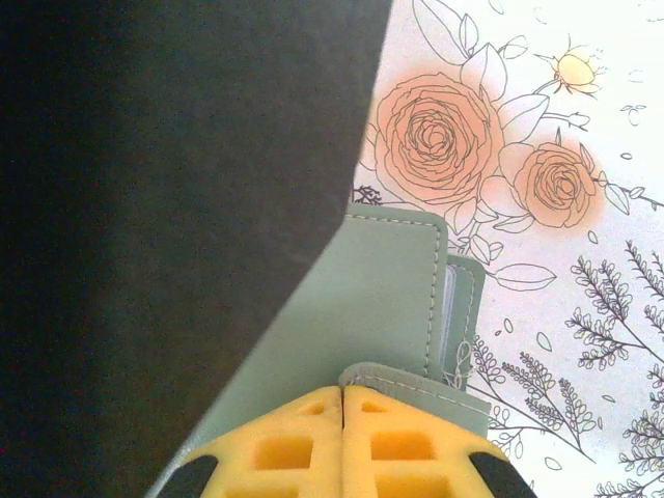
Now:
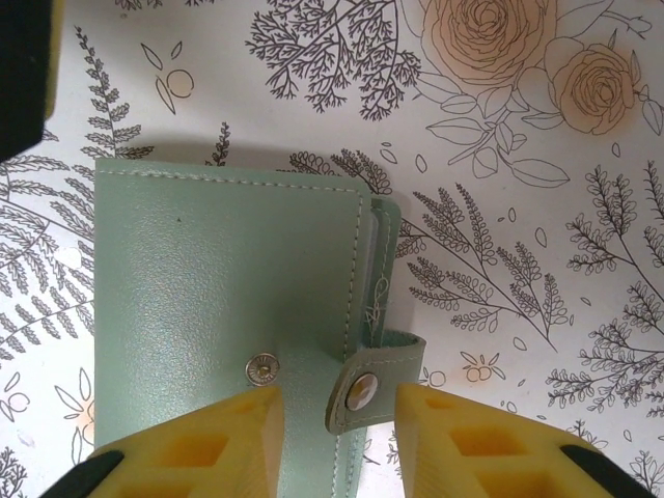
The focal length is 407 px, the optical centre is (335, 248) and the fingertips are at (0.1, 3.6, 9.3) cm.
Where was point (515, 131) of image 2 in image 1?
[489, 240]
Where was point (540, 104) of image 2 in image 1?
[507, 209]
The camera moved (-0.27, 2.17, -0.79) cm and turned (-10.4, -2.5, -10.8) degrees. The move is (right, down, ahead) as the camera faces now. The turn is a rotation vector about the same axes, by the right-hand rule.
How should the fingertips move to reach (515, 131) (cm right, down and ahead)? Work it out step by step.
In image 1: (489, 240)
Lens distortion: small
Without the rotation = (489, 240) rotated by (10.4, 2.5, 10.8) degrees = (518, 197)
Disparity in y = 197 − 131 = 66 px
Pixels from centre = 197 − 248 = -51 px
Depth = (focal length × move down − pixels from centre × move ahead) ÷ disparity = (407 × 2.17 − (-51) × (-0.79)) ÷ 66 = (883.19 − 40.29) ÷ 66 = 842.9 ÷ 66 = 12.8 cm
Right of the camera = (x − centre x) × depth ÷ focal length = (515 − 335) × 12.8 ÷ 407 = 5.7 cm
Down from the camera = (y − centre y) × depth ÷ focal length = (131 − 248) × 12.8 ÷ 407 = -3.7 cm
From the fingertips = (right, down, depth) − fingertips = (5.7, -3.7, 12.8) − (0.1, 3.6, 9.3) = (5.6, -7.3, 3.5) cm
Between the fingers? no
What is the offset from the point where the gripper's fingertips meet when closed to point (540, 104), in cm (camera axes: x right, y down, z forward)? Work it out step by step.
In image 1: (507, 209)
Lens distortion: small
Without the rotation = (507, 209) rotated by (10.4, 2.5, 10.8) degrees = (545, 168)
Disparity in y = 168 − 104 = 64 px
Pixels from centre = 168 − 248 = -80 px
Depth = (focal length × move down − pixels from centre × move ahead) ÷ disparity = (407 × 2.17 − (-80) × (-0.79)) ÷ 64 = (883.19 − 63.2) ÷ 64 = 819.99 ÷ 64 = 12.8 cm
Right of the camera = (x − centre x) × depth ÷ focal length = (540 − 335) × 12.8 ÷ 407 = 6.4 cm
Down from the camera = (y − centre y) × depth ÷ focal length = (104 − 248) × 12.8 ÷ 407 = -4.5 cm
From the fingertips = (right, down, depth) − fingertips = (6.4, -4.5, 12.8) − (0.1, 3.6, 9.3) = (6.3, -8.1, 3.5) cm
Between the fingers? no
